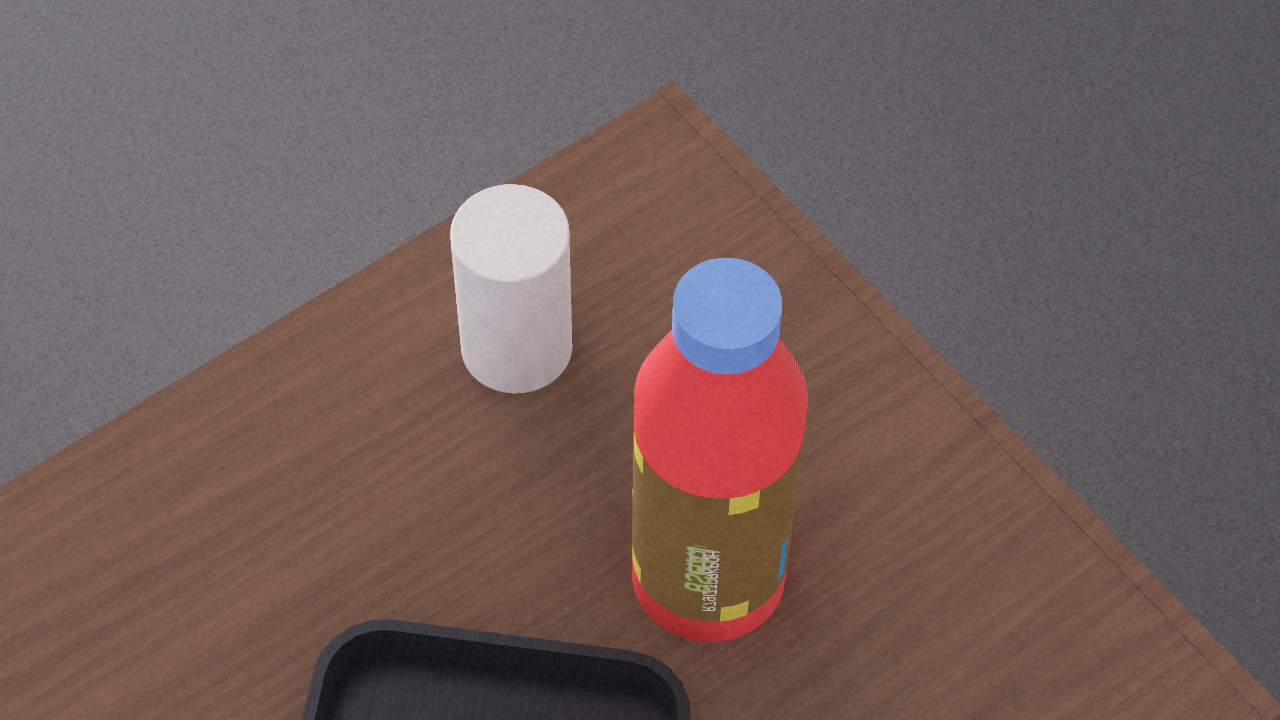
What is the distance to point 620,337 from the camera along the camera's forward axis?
873 millimetres

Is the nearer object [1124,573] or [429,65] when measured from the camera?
[1124,573]

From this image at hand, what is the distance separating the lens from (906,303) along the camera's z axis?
5.806ft

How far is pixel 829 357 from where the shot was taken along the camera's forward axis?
0.869 metres

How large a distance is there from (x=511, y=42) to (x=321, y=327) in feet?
3.421

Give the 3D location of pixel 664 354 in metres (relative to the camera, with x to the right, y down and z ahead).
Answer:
(0.007, -0.002, 0.711)

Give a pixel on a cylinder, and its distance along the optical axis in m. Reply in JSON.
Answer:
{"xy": [513, 287], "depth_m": 0.804}

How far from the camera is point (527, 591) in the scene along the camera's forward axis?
82.0 cm

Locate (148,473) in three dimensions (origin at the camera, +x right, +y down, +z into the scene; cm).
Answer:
(-16.5, 3.8, 84.2)

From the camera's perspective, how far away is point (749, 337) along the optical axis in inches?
26.85

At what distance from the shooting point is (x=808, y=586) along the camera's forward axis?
822mm

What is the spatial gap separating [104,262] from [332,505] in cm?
99.2

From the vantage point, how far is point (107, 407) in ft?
5.638

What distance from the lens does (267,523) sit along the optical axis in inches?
32.78

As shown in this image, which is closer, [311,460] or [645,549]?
[645,549]

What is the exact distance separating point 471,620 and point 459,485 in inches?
1.99

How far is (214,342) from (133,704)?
967 millimetres
